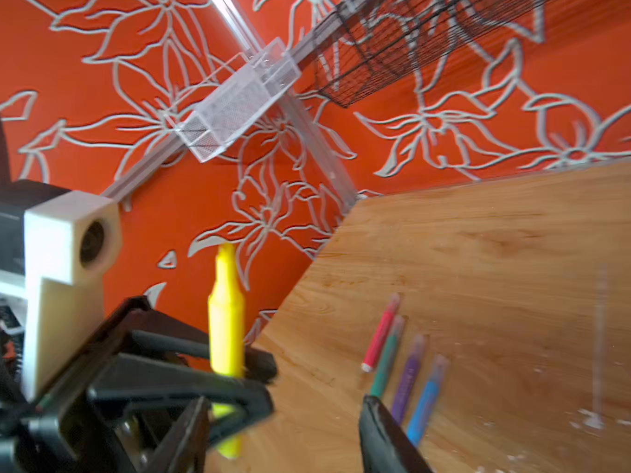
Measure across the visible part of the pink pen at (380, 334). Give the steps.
Physical size ≈ 13.6 cm
Edges: (365, 371), (397, 294)
Apparent size = √((397 − 365)² + (371 − 294)²) = 83 px
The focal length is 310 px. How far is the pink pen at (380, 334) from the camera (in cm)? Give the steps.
Distance = focal length × physical size ÷ apparent size = 310 × 13.6 ÷ 83 = 50.8 cm
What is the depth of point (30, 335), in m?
0.132
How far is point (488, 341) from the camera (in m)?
0.386
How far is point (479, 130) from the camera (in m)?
0.579
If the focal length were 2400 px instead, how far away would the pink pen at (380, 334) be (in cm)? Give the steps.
Distance = focal length × physical size ÷ apparent size = 2400 × 13.6 ÷ 83 = 393.3 cm
